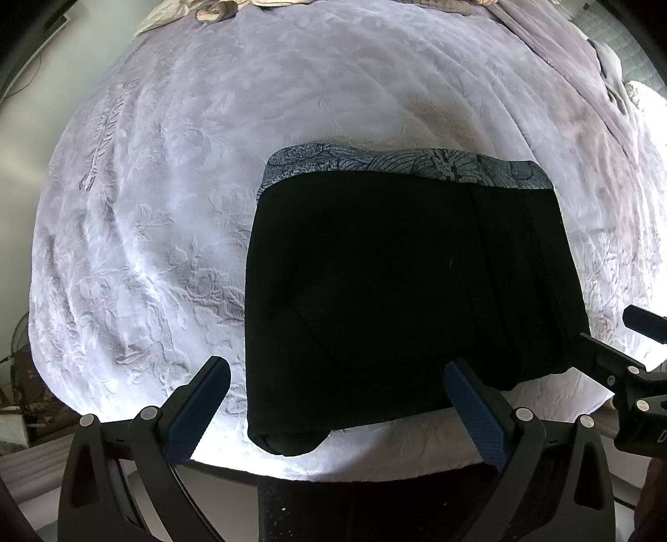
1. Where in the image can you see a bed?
x=166, y=208
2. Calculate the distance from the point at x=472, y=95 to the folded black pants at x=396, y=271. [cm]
About 27.7 centimeters.
